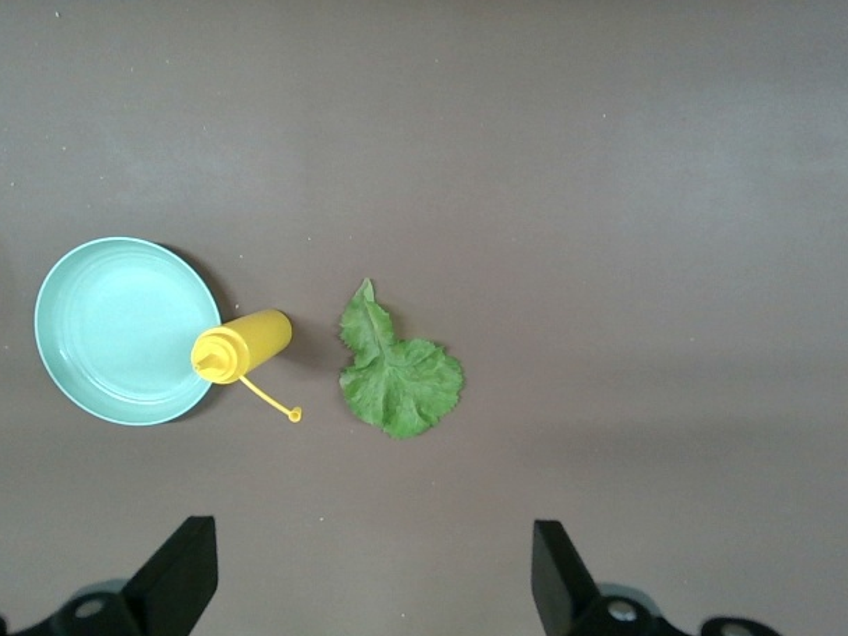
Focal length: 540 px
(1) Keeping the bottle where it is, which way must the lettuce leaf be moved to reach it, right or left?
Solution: left
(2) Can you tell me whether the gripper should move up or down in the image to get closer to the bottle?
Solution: up
